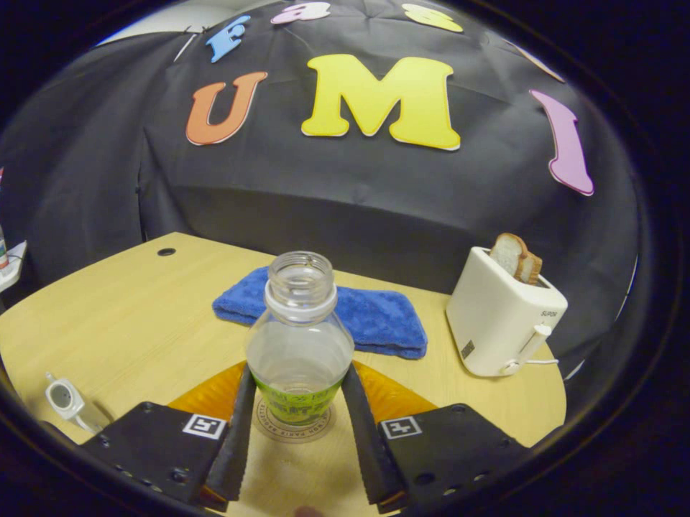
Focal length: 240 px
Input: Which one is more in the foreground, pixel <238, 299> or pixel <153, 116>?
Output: pixel <238, 299>
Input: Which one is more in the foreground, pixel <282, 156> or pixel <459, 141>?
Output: pixel <459, 141>
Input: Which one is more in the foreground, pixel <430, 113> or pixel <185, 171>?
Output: pixel <430, 113>
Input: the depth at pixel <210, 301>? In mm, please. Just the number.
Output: 370
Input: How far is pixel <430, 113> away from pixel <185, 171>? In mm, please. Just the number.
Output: 819
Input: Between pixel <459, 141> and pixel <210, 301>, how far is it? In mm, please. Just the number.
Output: 626
